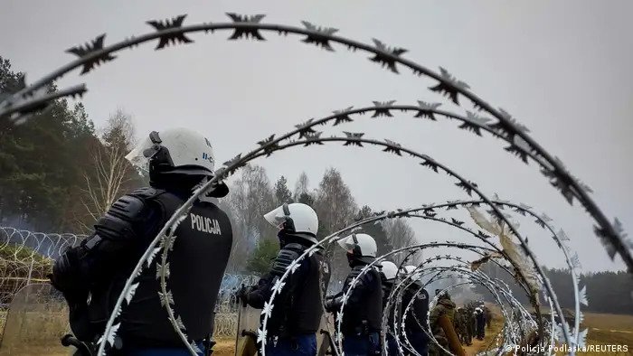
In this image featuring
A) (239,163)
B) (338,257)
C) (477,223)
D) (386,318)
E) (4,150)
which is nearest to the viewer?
(239,163)

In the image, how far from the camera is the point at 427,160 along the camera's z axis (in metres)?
2.84

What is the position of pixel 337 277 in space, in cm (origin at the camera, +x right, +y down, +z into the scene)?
(149, 701, 3928)

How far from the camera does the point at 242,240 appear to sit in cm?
4409

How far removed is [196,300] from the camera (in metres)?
3.80

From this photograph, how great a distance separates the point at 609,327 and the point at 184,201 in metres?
15.4

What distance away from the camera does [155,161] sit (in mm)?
3926

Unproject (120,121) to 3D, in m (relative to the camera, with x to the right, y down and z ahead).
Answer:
(-9.61, -2.77, 27.47)

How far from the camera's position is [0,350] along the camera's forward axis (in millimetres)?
5617

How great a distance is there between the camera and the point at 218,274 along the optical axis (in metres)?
4.05

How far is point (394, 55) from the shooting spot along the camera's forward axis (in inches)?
67.7

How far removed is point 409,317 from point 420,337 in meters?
0.49

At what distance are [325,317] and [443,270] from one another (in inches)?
79.0

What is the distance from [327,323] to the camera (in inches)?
238

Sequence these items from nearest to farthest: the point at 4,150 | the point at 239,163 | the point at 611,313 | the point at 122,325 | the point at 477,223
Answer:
1. the point at 239,163
2. the point at 122,325
3. the point at 477,223
4. the point at 611,313
5. the point at 4,150

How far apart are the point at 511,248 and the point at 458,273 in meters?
4.25

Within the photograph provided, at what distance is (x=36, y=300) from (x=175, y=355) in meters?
3.30

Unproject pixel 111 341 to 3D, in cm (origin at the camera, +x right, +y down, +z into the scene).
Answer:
(-107, 85, 292)

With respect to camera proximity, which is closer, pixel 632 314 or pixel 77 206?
pixel 632 314

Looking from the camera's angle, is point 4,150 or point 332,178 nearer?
point 4,150

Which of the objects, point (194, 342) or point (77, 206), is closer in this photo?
point (194, 342)

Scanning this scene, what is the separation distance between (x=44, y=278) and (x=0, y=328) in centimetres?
535

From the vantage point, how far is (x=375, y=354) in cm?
854
